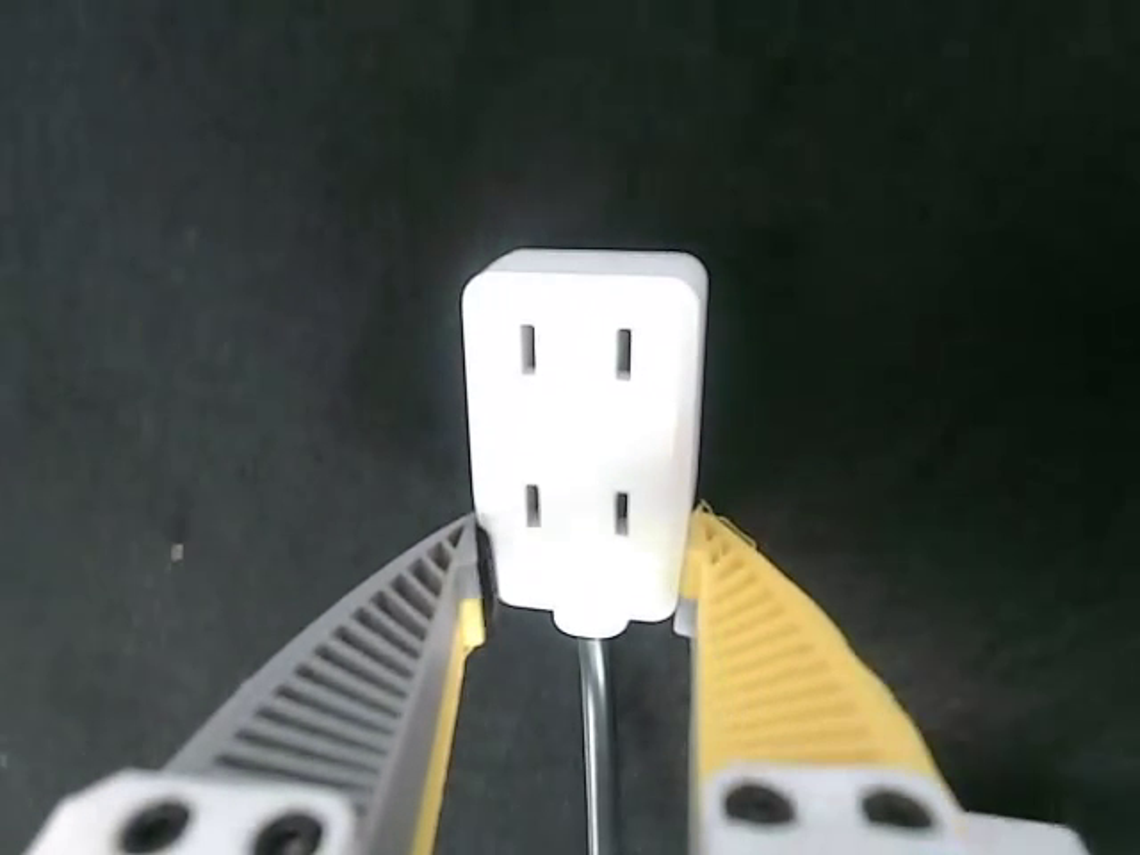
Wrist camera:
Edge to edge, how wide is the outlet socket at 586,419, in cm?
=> 3.0 cm
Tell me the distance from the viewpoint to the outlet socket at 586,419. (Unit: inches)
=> 4.0 in
